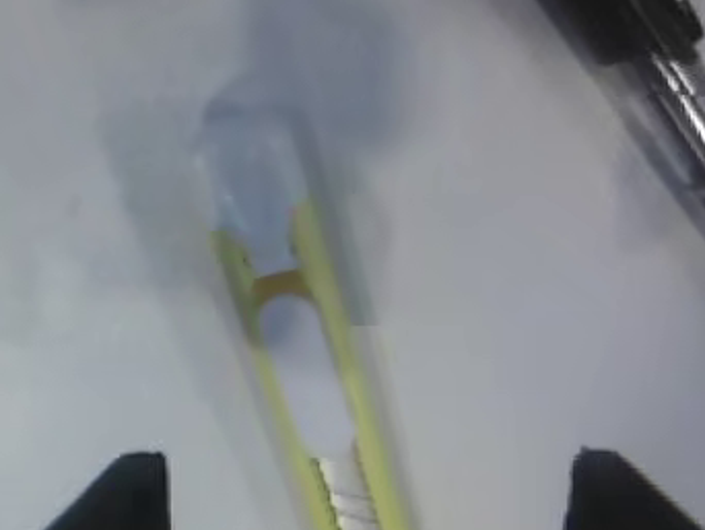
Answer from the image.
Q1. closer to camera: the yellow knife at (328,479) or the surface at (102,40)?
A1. the surface at (102,40)

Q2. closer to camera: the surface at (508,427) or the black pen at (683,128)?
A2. the black pen at (683,128)

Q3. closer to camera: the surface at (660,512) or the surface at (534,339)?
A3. the surface at (660,512)

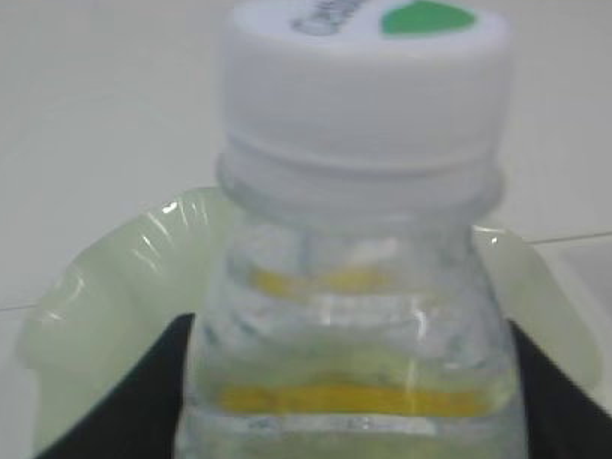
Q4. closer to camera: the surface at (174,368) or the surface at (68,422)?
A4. the surface at (174,368)

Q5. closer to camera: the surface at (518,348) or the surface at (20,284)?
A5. the surface at (518,348)

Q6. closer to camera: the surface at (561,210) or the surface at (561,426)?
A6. the surface at (561,426)

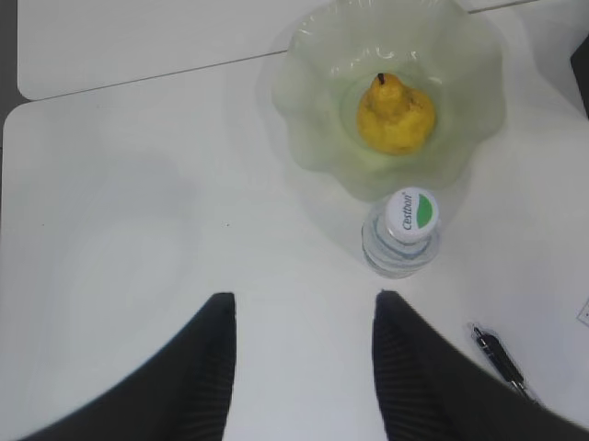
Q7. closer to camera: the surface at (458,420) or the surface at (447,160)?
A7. the surface at (458,420)

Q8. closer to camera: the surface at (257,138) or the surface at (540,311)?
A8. the surface at (540,311)

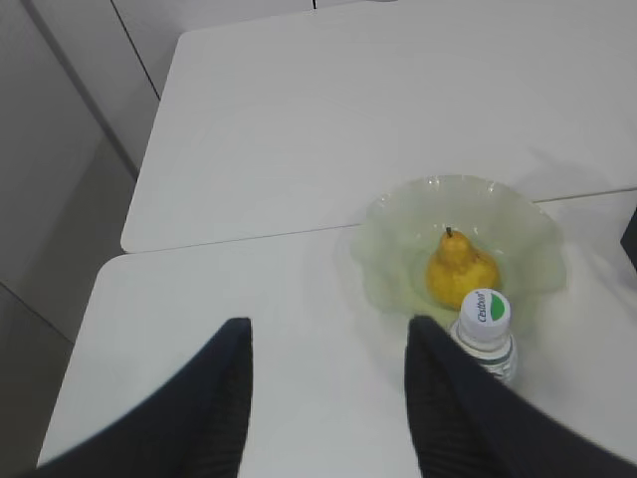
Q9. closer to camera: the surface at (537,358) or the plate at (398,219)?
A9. the surface at (537,358)

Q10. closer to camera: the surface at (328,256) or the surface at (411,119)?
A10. the surface at (328,256)

